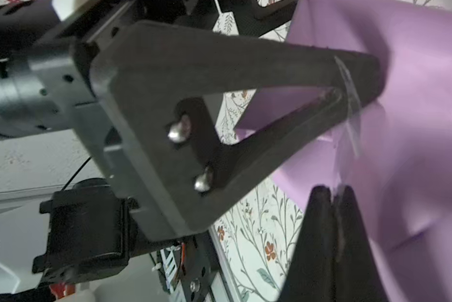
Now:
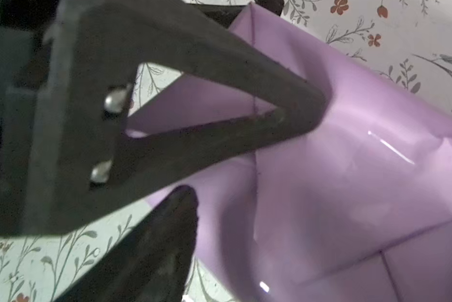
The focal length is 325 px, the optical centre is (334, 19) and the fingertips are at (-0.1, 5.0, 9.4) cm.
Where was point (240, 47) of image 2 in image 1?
[264, 49]
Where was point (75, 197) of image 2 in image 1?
[194, 204]
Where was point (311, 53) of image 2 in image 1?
[364, 16]
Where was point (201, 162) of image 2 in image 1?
[286, 152]
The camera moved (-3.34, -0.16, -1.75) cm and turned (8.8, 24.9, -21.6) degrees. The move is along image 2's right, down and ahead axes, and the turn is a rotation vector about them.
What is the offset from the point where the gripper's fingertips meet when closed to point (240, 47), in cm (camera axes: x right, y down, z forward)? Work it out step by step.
Match in image 1: (264, 49)
Lens distortion: small
Without the rotation = (264, 49) rotated by (-8.8, -24.9, 21.6) degrees = (69, 46)
Shift in x = 69 - 240 = -171 px
Pixels from centre = 69 - 334 = -265 px
Depth = (focal length × move right - pixels from centre × move ahead) / shift = (325 × (-3.34) - (-265) × (-1.75)) / (-171) = (-1085.5 - 463.75) / (-171) = -1549.25 / (-171) = 9.1 cm
Right of the camera = (x - centre x) × depth / focal length = (240 - 334) × 9.1 / 325 = -2.6 cm
Down from the camera = (y - centre y) × depth / focal length = (47 - 19) × 9.1 / 325 = 0.8 cm
From the fingertips = (right, down, depth) - fingertips = (-2.6, 0.8, 9.1) - (-0.1, 5.0, 9.4) = (-2.5, -4.2, -0.3) cm
Would closing now pinch that exact spot? no
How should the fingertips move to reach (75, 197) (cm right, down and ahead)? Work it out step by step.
Match in image 1: (194, 204)
Lens distortion: small
Without the rotation = (194, 204) rotated by (-8.8, -24.9, 21.6) degrees = (-194, 246)
Shift in x = -194 - 75 = -269 px
Pixels from centre = -194 - 334 = -528 px
Depth = (focal length × move right - pixels from centre × move ahead) / shift = (325 × (-3.34) - (-528) × (-1.75)) / (-269) = (-1085.5 - 924) / (-269) = -2009.5 / (-269) = 7.5 cm
Right of the camera ≈ -6.0 cm
Down from the camera ≈ 3.8 cm
From the fingertips = (right, down, depth) - fingertips = (-6.0, 3.8, 7.5) - (-0.1, 5.0, 9.4) = (-5.9, -1.2, -1.9) cm
Would closing now pinch that exact spot? no
